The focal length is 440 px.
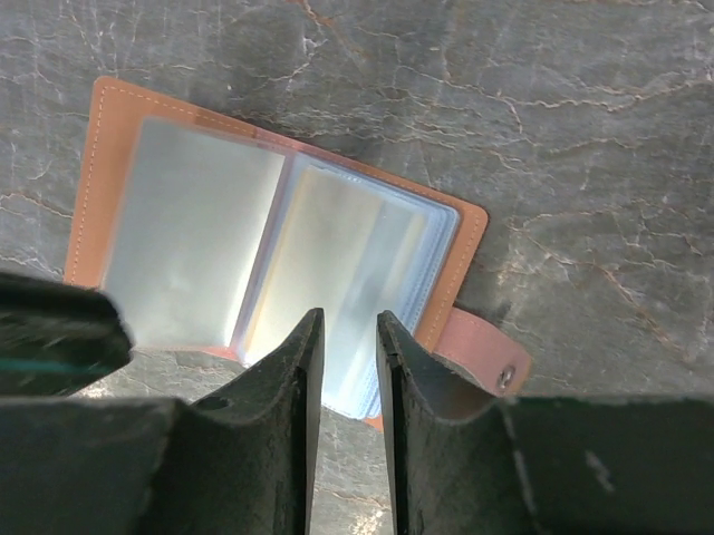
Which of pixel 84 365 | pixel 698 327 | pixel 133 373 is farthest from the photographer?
pixel 133 373

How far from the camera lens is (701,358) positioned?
162 millimetres

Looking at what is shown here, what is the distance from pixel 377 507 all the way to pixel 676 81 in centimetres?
21.1

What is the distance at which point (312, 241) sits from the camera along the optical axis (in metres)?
0.181

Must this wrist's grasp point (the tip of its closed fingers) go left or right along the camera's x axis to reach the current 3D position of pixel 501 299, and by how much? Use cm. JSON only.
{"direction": "right", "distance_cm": 6.1}

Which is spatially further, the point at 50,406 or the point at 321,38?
the point at 321,38

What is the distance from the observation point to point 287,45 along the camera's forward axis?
17.8cm

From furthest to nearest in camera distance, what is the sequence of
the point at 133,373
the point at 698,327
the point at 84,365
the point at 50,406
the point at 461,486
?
the point at 133,373 > the point at 698,327 > the point at 84,365 > the point at 461,486 > the point at 50,406

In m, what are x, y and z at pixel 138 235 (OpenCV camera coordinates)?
(-0.083, -0.013, 0.166)

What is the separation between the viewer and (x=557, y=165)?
0.162 metres

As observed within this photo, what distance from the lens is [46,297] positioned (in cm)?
9.6

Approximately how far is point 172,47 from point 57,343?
0.150 metres

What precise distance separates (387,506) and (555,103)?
0.187m

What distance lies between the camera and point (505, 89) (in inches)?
6.37

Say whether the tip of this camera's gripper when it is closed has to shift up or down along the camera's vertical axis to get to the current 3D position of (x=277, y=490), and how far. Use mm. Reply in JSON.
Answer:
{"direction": "down", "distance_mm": 18}

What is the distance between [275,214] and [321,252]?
2.6 centimetres

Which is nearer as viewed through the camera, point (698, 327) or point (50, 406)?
point (50, 406)

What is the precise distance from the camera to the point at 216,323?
19.4 cm

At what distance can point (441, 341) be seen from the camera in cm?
18.0

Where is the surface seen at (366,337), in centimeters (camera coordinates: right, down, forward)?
(0.5, 2.8, 18.1)

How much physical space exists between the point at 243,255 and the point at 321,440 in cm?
9.5

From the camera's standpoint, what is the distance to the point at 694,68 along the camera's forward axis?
0.482ft

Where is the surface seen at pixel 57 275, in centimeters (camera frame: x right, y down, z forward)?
(-15.6, 0.4, 22.7)

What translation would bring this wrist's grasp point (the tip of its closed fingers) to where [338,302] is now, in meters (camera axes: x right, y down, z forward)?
(-0.005, -0.004, 0.032)

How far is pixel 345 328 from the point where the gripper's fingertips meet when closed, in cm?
3.4

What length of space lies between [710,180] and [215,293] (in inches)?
7.58

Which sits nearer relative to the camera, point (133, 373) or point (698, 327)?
point (698, 327)
